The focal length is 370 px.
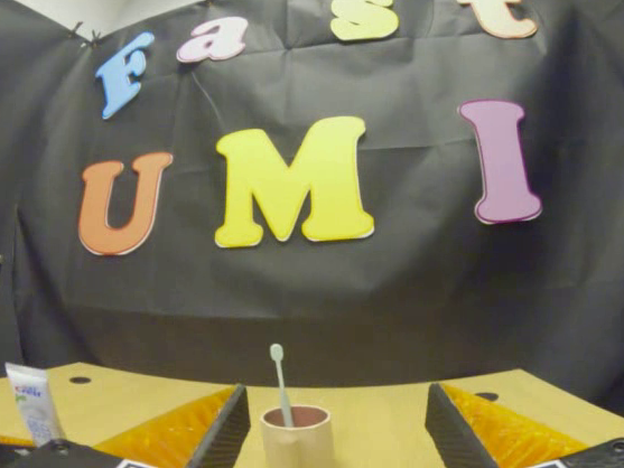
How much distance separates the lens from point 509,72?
679mm

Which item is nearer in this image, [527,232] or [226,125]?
[527,232]

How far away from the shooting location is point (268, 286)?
2.441ft

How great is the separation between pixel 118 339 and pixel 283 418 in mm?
640

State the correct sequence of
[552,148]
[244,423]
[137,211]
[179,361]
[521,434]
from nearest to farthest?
[521,434], [244,423], [552,148], [179,361], [137,211]

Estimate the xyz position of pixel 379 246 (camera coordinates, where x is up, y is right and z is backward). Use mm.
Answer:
(-29, 135, -717)

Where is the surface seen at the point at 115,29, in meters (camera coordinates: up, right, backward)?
(1.089, -0.956, -1.243)

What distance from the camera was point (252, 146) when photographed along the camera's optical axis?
84.0cm

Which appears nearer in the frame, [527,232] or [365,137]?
[527,232]

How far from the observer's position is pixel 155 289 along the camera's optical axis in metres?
0.795

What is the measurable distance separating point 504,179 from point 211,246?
655 mm

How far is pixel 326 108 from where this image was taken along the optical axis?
0.833 metres

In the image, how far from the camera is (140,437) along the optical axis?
3.63 inches

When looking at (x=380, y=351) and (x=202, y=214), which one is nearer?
(x=380, y=351)

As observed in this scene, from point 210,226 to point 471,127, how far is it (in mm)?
637

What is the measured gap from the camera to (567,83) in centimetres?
62.0

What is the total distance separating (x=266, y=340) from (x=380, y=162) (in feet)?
1.629

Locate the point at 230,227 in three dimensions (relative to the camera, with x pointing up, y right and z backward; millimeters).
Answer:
(16, -185, -800)

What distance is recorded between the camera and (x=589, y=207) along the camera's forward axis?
0.593 m

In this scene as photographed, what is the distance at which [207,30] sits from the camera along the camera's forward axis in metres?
1.011

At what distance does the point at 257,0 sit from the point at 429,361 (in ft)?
4.404

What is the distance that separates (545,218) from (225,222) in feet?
2.278

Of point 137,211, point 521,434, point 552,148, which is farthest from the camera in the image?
point 137,211
